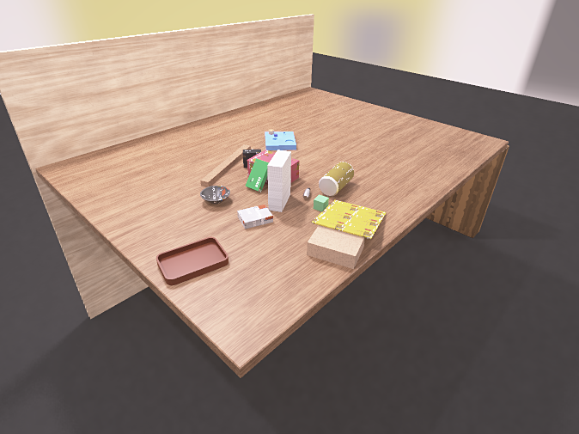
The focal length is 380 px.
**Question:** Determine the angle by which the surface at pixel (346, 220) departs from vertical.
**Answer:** approx. 77°

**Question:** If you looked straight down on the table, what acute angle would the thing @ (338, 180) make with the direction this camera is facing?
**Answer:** approx. 31°

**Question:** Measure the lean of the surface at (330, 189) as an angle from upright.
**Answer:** approx. 0°

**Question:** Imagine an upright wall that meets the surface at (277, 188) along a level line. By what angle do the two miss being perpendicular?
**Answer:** approx. 90°

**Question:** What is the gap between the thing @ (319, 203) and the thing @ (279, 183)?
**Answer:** approx. 8 cm

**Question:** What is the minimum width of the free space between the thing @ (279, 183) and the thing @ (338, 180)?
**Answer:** approx. 9 cm

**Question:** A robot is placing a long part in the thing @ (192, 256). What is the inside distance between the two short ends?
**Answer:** approx. 14 cm

